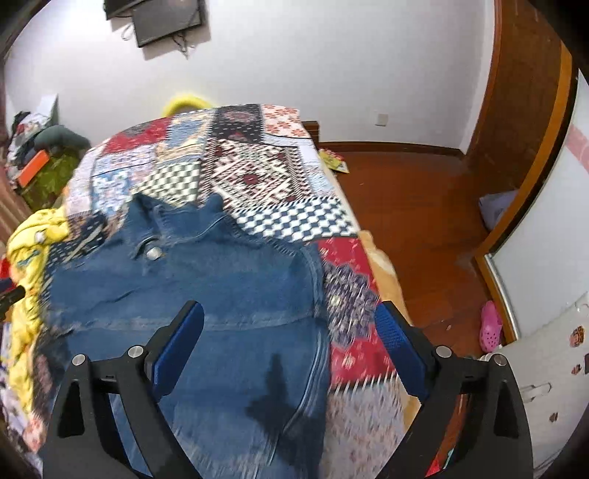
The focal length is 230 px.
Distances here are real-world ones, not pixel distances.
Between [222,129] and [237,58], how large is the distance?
83.7cm

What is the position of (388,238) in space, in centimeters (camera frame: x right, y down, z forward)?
(47.8, -3.1, 101.1)

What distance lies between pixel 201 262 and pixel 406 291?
831 mm

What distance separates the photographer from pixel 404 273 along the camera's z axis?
2.915ft

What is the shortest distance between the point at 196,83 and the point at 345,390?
4.816 ft

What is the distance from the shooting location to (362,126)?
1.350 metres

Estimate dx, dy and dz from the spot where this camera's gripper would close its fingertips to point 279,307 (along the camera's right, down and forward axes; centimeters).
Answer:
(-1.0, 3.8, 13.3)

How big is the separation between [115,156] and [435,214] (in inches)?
57.99

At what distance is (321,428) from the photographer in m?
0.171

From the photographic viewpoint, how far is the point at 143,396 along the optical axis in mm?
47

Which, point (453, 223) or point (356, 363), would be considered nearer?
point (356, 363)

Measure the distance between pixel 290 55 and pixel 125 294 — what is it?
52.23 inches

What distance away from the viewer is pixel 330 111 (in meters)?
1.251

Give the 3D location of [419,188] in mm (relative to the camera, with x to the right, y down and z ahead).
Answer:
(831, -356, 1227)

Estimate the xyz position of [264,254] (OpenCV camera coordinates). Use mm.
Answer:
(-32, 14, 318)

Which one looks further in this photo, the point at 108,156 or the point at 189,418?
the point at 108,156

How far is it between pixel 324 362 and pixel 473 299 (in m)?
0.979

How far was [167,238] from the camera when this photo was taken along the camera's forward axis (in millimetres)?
313

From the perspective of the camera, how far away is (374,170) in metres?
1.338

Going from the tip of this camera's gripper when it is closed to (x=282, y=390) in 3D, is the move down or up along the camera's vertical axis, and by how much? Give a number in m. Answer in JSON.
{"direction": "down", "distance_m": 0.115}

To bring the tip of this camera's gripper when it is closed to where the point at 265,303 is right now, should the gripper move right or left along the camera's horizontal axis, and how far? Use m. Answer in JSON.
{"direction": "left", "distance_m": 0.028}

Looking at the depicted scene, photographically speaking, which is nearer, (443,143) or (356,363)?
(356,363)

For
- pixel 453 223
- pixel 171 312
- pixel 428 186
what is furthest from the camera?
pixel 428 186

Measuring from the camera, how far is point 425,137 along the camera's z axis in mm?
1400

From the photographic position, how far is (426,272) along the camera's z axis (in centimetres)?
88.1

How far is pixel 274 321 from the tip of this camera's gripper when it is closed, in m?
0.133

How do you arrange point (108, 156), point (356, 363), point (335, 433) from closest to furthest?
1. point (335, 433)
2. point (356, 363)
3. point (108, 156)
